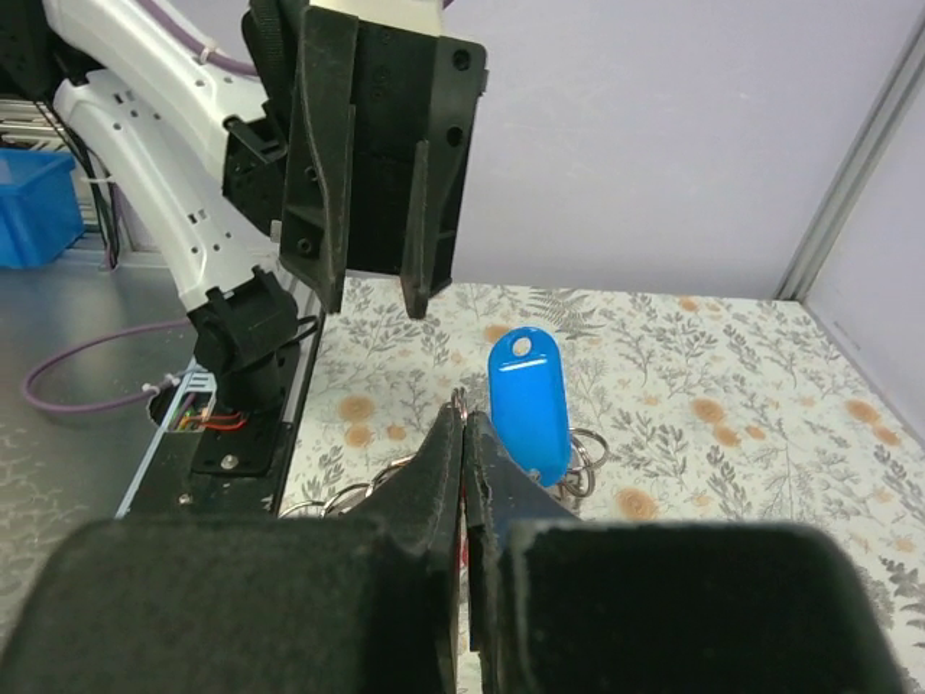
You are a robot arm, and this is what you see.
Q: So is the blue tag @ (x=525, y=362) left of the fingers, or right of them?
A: right
